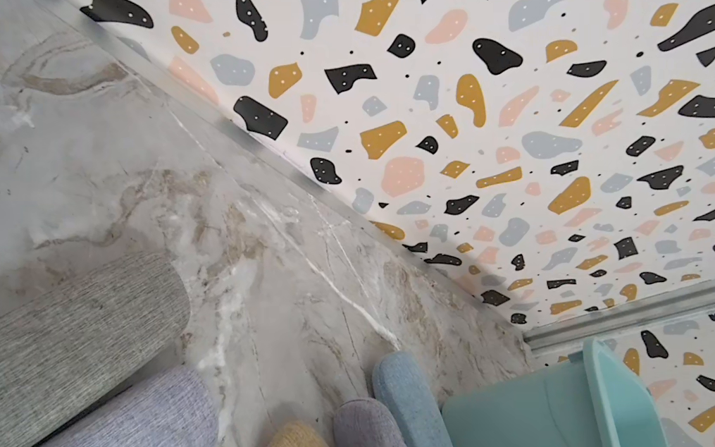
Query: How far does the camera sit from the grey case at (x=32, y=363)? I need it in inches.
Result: 8.1 inches or so.
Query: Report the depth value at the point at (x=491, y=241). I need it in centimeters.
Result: 66.0 centimeters, roughly.
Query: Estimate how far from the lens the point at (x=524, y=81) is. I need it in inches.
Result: It's about 18.0 inches away.
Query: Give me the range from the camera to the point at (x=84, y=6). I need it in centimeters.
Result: Depth: 36.5 centimeters.
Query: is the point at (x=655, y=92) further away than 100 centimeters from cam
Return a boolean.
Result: false
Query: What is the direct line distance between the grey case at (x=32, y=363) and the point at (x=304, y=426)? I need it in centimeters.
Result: Close to 19.1 centimeters.
